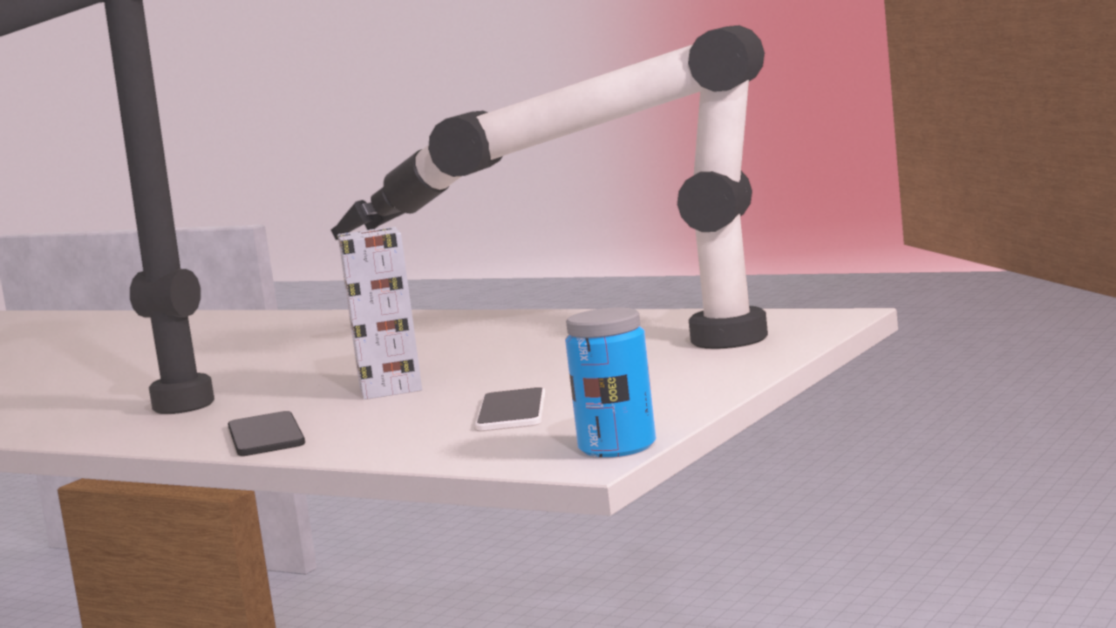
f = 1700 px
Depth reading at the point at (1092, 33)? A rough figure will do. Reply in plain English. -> About 5.4 m from the camera.
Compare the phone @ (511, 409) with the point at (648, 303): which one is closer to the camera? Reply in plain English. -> The phone @ (511, 409) is the nearer one.
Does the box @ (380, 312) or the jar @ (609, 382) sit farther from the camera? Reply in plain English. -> Looks like the box.
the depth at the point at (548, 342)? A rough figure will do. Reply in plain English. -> The depth is 2.2 m.
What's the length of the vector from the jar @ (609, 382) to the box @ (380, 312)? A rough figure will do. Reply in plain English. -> approx 0.5 m
